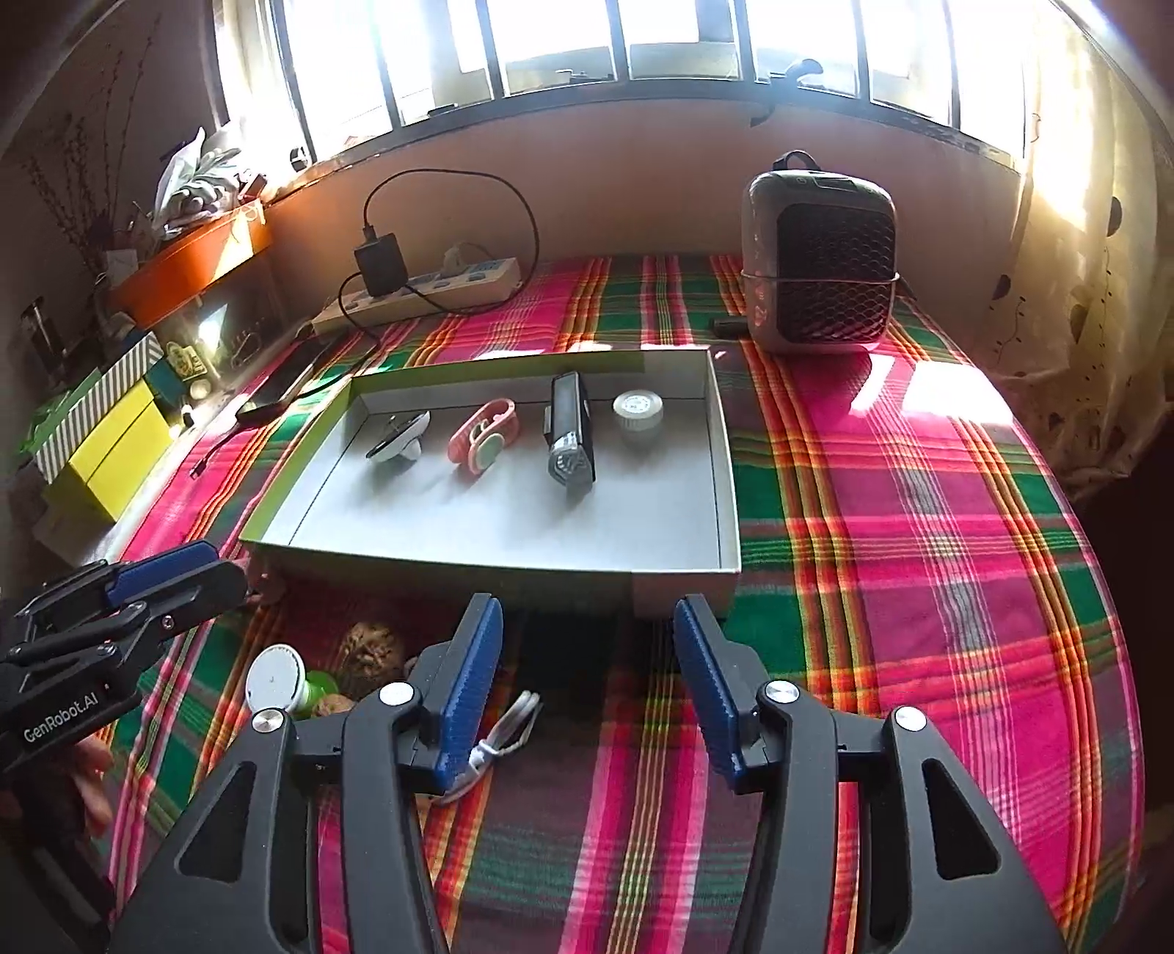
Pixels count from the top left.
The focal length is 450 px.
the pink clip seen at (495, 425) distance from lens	243 millimeters.
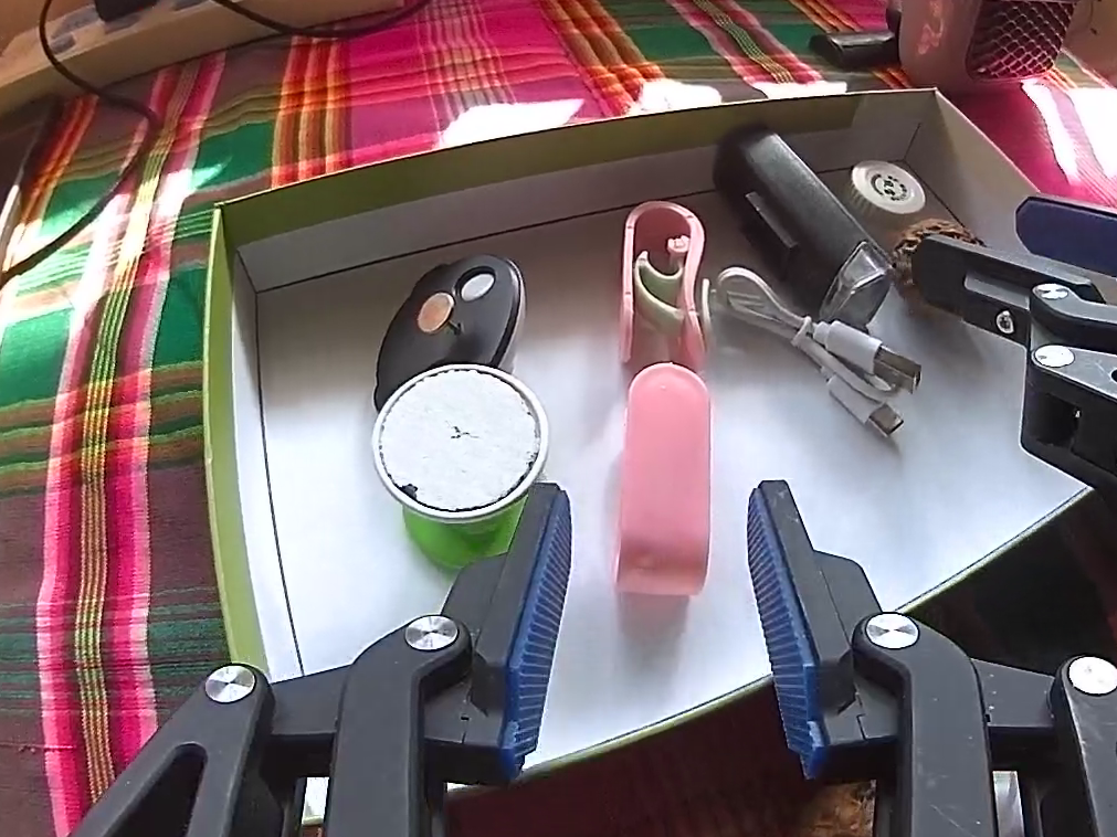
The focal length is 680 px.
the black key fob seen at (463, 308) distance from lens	156 millimeters.
